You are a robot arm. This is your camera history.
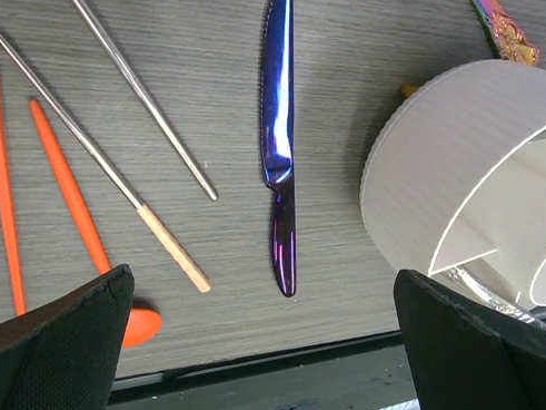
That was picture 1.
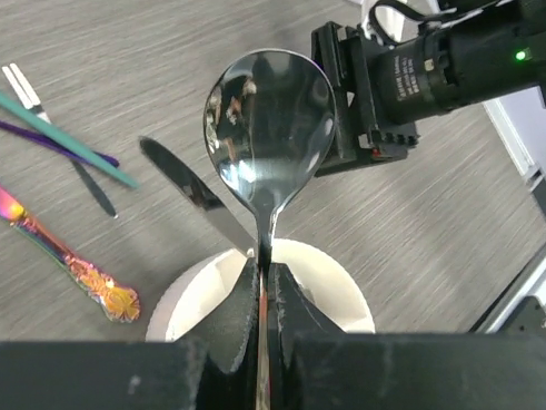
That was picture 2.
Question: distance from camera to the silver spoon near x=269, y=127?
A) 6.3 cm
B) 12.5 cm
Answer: B)

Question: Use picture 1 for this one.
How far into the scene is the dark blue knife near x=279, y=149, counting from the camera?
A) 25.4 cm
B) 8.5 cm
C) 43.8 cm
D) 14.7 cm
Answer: A)

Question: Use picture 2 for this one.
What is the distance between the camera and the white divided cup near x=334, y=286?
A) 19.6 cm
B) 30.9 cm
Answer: B)

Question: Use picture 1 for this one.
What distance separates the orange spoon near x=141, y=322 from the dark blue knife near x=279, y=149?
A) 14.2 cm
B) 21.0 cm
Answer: A)

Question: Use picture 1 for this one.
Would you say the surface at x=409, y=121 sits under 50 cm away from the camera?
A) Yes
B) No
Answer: A)

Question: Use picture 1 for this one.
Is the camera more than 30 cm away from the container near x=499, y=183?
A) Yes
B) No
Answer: B)

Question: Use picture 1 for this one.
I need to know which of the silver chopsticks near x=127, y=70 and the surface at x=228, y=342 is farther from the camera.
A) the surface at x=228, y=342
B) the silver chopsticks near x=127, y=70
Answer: A)

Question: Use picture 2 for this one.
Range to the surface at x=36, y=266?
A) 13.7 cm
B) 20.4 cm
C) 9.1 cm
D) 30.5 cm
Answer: D)

